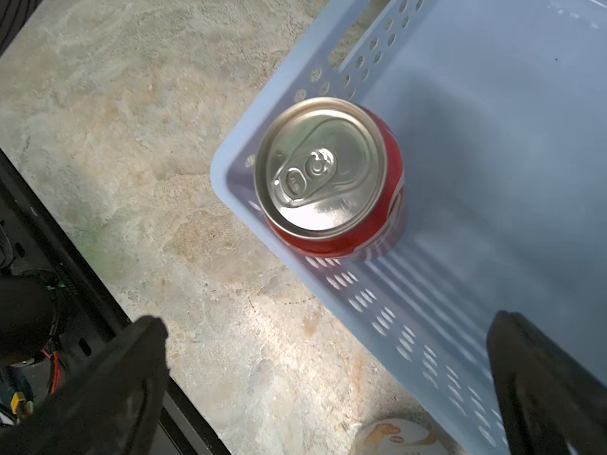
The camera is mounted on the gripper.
For the fingers to point straight at the red can at pixel (330, 165), how much horizontal and vertical travel is needed, in millimeters?
Answer: The offset is 3 mm right and 33 mm up.
The basket at pixel (577, 65) within 100 mm of the fingers' ends? (Y/N)
Answer: N.
What is the forward (approach-axis) distance from the jaw tips to the red can at pixel (330, 165), in millimeters?
Answer: Estimated 68 mm.
